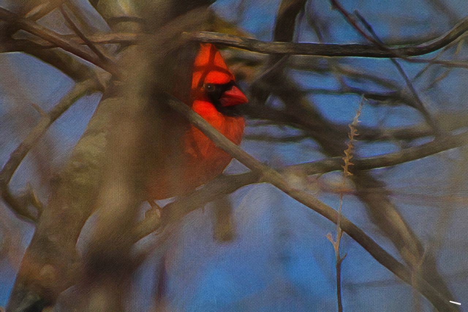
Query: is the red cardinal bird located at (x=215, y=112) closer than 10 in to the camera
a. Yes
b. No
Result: b.
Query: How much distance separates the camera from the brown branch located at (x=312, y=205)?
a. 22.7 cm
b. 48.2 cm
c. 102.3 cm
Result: b.
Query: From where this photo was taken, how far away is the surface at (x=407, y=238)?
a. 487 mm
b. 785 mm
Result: a.
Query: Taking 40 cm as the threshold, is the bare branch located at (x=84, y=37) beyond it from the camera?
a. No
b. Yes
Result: b.
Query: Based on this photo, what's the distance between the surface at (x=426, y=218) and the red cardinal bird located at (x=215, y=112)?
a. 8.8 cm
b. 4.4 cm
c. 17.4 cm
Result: c.
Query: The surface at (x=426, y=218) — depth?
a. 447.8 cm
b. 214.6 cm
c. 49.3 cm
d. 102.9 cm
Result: c.
